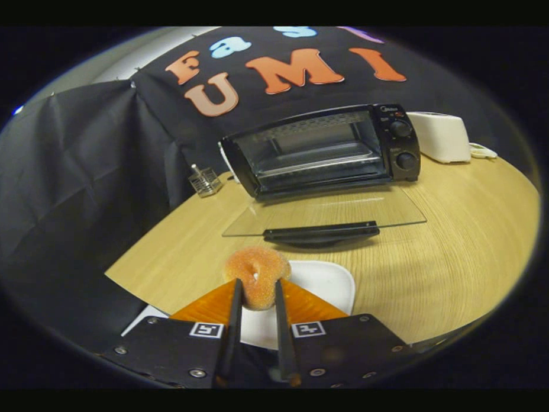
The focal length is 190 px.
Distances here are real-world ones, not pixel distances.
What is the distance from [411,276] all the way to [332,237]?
124 millimetres

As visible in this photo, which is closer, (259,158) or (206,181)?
(259,158)

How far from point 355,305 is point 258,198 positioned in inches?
12.83

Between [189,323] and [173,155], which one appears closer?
[189,323]

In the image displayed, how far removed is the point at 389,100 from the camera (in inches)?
21.61

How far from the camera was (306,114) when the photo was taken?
313mm

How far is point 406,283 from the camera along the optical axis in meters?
0.172

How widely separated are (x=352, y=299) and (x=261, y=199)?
12.57 inches

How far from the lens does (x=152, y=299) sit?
0.965 feet

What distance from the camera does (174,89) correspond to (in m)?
0.750

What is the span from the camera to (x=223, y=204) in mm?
538

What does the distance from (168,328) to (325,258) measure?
0.229 metres

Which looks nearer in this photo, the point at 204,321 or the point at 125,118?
the point at 204,321

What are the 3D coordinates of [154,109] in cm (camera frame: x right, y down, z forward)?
(-69.8, -68.7, 86.1)

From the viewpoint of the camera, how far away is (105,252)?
68.0 cm

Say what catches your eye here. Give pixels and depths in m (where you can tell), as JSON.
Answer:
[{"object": "white plate", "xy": [330, 282], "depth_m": 0.213}, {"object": "sugared orange doughnut", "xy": [257, 272], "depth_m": 0.147}, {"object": "wooden table", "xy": [454, 255]}, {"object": "black toaster oven", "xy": [325, 150], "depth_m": 0.464}, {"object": "small clear holder", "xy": [204, 181]}, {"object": "white appliance", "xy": [440, 137]}]

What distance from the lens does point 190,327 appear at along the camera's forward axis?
0.207 feet

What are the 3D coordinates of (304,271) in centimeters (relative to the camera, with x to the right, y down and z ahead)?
(4.1, 9.8, 24.0)
